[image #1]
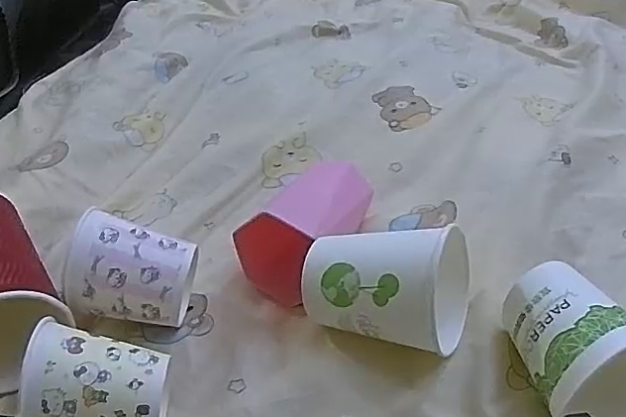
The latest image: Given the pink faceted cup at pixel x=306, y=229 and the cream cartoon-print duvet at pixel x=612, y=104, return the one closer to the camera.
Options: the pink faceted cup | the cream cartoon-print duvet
the pink faceted cup
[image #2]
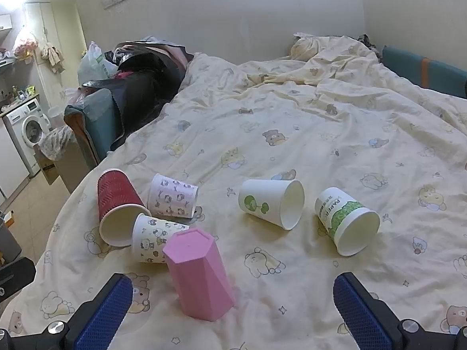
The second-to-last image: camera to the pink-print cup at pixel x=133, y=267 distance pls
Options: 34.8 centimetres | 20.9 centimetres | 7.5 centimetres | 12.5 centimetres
34.8 centimetres
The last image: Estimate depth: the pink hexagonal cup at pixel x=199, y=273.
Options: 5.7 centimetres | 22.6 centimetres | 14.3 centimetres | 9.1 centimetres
22.6 centimetres
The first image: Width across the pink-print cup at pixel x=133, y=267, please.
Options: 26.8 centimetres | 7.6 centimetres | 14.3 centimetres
7.6 centimetres
